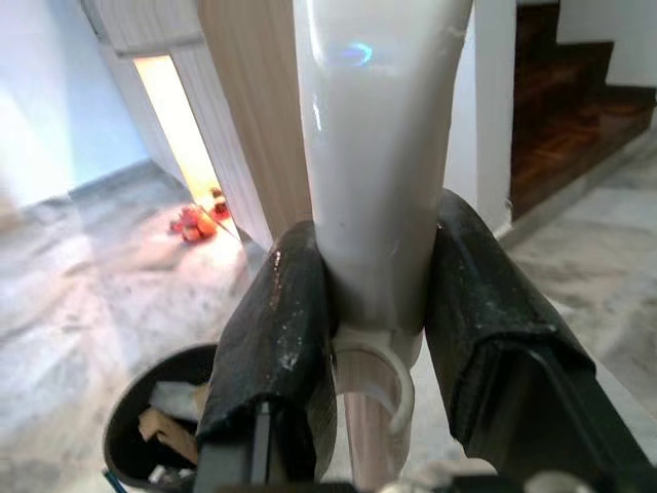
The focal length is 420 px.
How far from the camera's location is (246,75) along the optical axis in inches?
43.59

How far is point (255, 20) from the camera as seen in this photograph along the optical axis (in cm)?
106.4

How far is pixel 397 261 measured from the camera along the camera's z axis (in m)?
0.07

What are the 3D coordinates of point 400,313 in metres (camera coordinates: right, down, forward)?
(0.013, 0.013, 0.073)

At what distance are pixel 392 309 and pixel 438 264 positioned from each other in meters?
0.01

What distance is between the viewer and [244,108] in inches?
44.86

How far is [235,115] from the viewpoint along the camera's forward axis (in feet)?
3.72

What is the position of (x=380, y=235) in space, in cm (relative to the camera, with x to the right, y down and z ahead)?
(0.8, -0.1, 6.5)

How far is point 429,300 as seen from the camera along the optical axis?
0.233 ft

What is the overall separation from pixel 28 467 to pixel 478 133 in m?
1.40

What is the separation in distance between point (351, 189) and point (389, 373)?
0.107ft

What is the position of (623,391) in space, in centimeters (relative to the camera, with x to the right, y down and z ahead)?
(62.6, 31.7, 87.9)

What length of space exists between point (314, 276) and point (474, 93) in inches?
41.29

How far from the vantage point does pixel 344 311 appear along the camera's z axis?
2.92 inches

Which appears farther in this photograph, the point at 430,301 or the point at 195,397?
the point at 195,397

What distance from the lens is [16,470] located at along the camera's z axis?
1.04 meters

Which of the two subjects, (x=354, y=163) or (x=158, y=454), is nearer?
(x=354, y=163)

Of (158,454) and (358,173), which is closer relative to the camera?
(358,173)

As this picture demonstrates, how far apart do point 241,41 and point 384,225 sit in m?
1.15

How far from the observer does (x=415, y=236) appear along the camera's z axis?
6.5 centimetres
